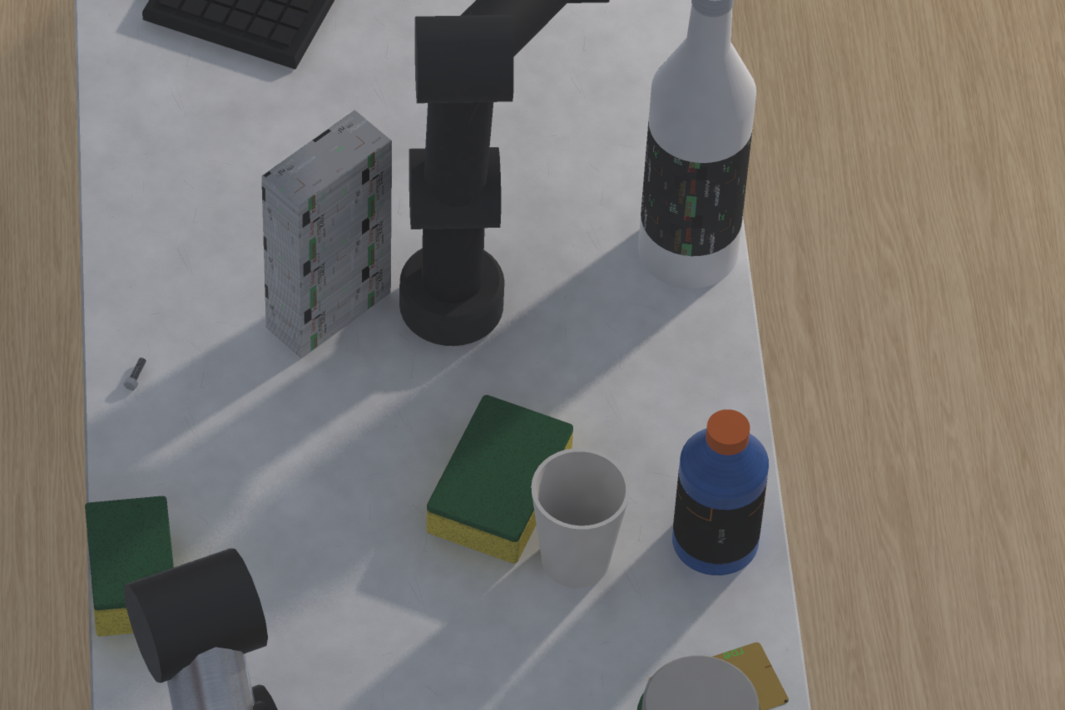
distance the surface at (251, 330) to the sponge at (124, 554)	0.25 metres
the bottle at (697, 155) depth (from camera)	3.15 metres
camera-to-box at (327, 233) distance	3.14 metres
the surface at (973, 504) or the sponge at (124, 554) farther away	the surface at (973, 504)
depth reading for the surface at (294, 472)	3.17 metres
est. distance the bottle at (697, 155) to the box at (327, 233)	0.27 metres
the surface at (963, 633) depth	4.18 metres
